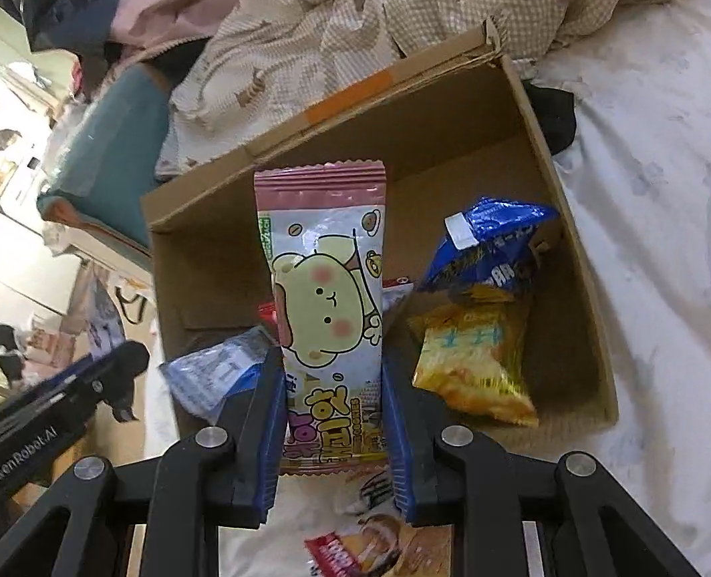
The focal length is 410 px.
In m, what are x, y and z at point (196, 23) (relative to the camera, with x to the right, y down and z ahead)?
(-0.383, -0.642, 0.797)

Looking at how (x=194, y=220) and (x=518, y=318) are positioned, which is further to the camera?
(x=194, y=220)

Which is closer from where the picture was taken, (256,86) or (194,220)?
(194,220)

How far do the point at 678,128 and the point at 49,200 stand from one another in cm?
76.8

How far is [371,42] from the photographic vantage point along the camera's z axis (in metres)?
0.444

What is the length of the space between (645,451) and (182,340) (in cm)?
33.0

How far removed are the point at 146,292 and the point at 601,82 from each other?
4.921ft

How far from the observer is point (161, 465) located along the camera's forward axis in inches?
2.66

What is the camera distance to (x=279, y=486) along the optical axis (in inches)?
12.45

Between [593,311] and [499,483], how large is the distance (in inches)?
4.59

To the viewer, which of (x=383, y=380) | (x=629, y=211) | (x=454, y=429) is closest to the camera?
(x=454, y=429)

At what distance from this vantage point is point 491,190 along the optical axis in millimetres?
271

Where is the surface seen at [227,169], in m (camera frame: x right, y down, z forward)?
(-0.133, -0.122, 0.401)

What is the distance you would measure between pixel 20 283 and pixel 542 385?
9.256ft

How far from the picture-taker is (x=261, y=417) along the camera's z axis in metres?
0.088

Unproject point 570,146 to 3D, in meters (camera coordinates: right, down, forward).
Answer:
(0.179, -0.113, 0.292)

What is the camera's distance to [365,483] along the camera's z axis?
0.905 feet

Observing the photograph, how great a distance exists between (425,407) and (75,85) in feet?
4.059

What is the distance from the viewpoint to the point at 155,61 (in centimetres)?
77.4

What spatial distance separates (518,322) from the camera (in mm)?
230

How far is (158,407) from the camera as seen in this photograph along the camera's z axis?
1.512 feet

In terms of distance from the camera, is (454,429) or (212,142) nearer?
(454,429)

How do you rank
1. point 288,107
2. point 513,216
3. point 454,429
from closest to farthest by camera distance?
point 454,429, point 513,216, point 288,107
